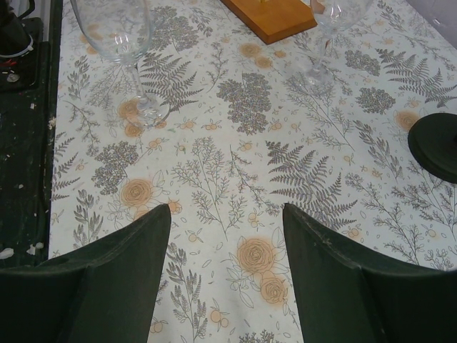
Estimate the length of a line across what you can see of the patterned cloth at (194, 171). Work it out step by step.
True size ~ 50.9 cm
Opposite edges: (54, 171), (425, 171)
Size in pixels = 425 - 54 = 371 px
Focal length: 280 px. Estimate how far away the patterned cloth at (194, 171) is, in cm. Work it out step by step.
Distance from the camera = focal length * true size / size in pixels = 280 * 50.9 / 371 = 38.4 cm
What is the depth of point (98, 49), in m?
0.315
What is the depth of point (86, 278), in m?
0.063
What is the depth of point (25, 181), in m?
0.378
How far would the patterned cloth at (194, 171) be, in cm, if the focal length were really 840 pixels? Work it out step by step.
Distance from the camera = focal length * true size / size in pixels = 840 * 50.9 / 371 = 115.2 cm
